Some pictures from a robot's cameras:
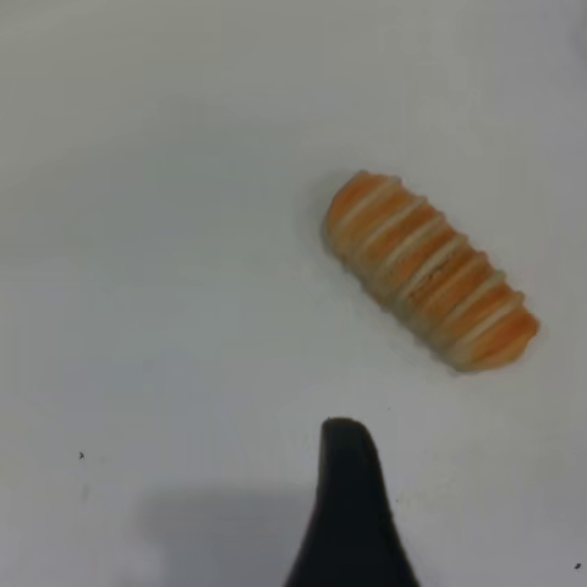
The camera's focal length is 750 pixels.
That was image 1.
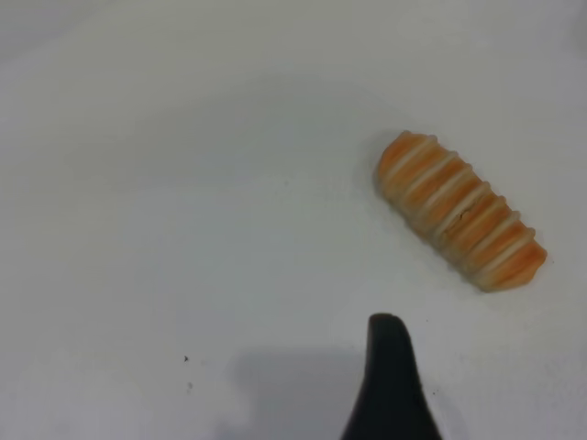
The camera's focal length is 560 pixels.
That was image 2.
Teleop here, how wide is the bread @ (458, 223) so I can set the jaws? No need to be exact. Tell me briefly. Measured across, the bread @ (458, 223) comes to 6 centimetres.
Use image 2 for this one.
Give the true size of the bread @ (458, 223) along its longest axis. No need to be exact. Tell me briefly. From one end to the other, the bread @ (458, 223) is roughly 15 centimetres.
